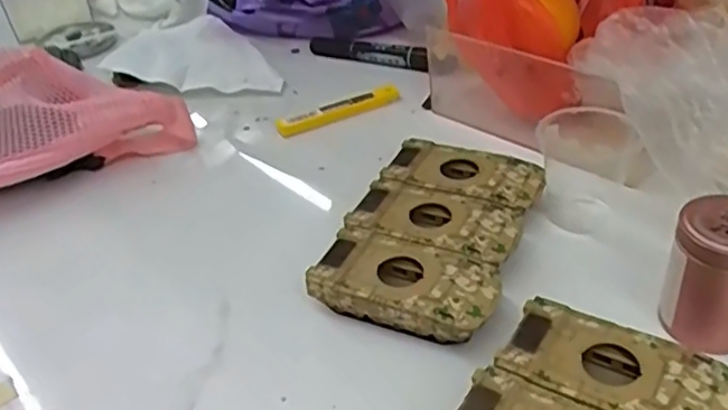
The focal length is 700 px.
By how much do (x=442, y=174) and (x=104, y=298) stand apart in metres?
0.231

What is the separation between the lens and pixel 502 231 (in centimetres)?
39.3

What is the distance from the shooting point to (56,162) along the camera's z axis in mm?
491

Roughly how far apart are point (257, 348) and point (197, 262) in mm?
91

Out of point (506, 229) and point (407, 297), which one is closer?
point (407, 297)

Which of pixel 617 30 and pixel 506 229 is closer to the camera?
pixel 506 229

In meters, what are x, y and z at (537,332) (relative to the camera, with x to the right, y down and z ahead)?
(0.081, 0.059, 0.325)

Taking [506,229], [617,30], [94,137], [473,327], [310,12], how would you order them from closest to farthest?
[473,327]
[506,229]
[617,30]
[94,137]
[310,12]

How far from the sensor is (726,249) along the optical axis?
12.03 inches

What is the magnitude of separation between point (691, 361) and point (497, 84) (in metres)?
0.247

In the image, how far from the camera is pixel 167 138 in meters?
0.538

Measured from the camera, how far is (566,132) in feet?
1.526

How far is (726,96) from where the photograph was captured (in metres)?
0.384

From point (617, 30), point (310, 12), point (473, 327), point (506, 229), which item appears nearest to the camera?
point (473, 327)

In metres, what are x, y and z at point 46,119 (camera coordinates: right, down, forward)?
(-0.224, -0.060, 0.492)

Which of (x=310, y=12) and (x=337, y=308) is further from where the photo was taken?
(x=310, y=12)

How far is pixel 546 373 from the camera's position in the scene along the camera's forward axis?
30.8 cm

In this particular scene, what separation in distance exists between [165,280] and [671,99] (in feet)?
1.014

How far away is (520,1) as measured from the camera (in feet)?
1.426

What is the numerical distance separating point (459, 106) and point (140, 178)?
25.2 centimetres

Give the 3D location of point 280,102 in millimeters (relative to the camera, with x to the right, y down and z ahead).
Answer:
(-69, -85, 579)

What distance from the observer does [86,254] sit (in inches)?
18.97

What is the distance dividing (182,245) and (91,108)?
14.0 cm
